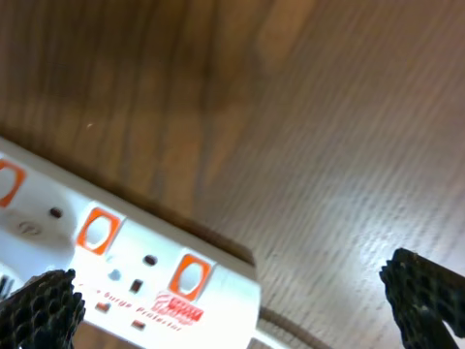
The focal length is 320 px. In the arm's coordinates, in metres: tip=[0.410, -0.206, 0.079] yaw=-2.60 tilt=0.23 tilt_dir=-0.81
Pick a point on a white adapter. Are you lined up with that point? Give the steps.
White adapter: at (9, 214)
Where the gripper would land: (226, 203)
Error right in the image ≈ -0.100 m
Error up in the image ≈ 0.005 m (measured in the arm's xy plane; from this camera angle, the point appears below the landing spot)
Image right, in the arm's axes = (cos(yaw), sin(yaw)) = (cos(-2.60), sin(-2.60)) = (-0.857, -0.516)
Image up, in the arm's axes = (-sin(yaw), cos(yaw)) = (0.516, -0.857)
Move = error right × image right + error up × image up = -0.100 × (-0.857, -0.516) + 0.005 × (0.516, -0.857) = (0.088, 0.047) m
New position = tip + move = (0.410, -0.206) + (0.088, 0.047) = (0.498, -0.159) m
Length of the move = √(0.088² + 0.047²) = 0.100 m
Lined up (within 0.02 m)? 0.100 ≥ 0.02, so no
